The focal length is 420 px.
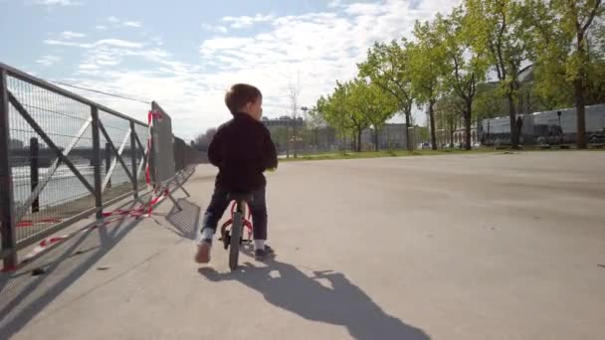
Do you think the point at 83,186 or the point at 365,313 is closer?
the point at 365,313

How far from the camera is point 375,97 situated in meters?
48.6

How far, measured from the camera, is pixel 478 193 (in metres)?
8.45

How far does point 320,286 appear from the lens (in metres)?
3.17

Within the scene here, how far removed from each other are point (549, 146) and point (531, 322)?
39336mm

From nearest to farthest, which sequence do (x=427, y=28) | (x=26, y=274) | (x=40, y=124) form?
(x=26, y=274)
(x=40, y=124)
(x=427, y=28)

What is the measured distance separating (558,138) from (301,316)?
1602 inches

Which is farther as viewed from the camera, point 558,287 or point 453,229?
point 453,229

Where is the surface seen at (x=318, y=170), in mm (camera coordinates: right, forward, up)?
(784, 20141, -24)

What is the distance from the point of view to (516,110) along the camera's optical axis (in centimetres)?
6325

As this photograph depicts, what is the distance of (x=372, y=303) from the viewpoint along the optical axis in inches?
109

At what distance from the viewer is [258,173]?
3865 mm

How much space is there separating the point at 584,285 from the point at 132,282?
338cm

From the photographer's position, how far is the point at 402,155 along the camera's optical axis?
35.7 metres

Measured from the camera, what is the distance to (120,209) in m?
7.87

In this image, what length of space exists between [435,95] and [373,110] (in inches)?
506

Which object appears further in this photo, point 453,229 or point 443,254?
point 453,229

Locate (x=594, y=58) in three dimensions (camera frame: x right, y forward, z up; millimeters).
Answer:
(21763, 31422, 8342)

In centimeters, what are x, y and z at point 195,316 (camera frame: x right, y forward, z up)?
(-67, 262, -91)

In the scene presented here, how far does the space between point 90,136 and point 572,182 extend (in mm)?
10044

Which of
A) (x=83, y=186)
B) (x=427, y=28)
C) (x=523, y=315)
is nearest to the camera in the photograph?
(x=523, y=315)

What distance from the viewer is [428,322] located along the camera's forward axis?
95.7 inches

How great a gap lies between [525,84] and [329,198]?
54470 mm
